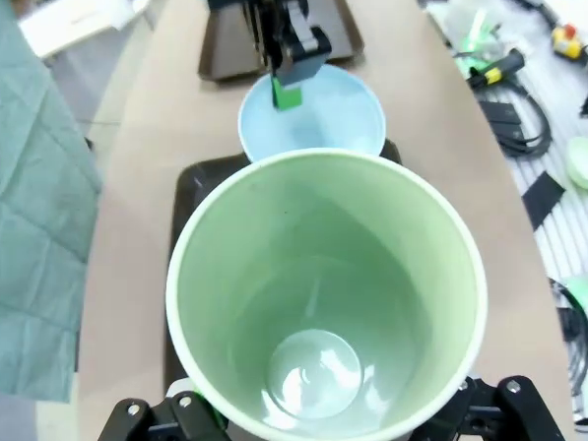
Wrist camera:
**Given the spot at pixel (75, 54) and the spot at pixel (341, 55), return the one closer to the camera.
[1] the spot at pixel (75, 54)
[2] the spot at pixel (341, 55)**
2

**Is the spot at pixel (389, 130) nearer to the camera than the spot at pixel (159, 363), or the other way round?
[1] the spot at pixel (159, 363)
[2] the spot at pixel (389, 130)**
1

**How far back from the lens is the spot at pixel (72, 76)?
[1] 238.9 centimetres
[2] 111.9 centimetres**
1

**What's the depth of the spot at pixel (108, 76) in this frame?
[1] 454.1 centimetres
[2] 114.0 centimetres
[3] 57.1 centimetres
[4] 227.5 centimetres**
4

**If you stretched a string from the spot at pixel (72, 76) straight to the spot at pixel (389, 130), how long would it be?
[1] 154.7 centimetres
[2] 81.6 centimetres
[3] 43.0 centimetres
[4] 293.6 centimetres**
4

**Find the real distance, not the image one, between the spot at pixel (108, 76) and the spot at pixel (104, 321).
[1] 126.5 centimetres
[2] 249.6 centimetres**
2

